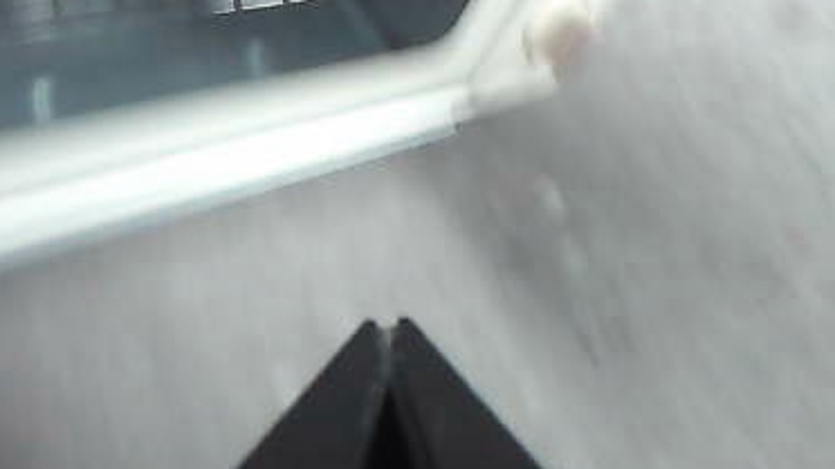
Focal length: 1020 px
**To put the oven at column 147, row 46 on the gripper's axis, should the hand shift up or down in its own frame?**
Down.

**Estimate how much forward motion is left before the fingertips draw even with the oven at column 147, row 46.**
0.341 metres.

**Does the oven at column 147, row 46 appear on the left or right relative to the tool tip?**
Left.

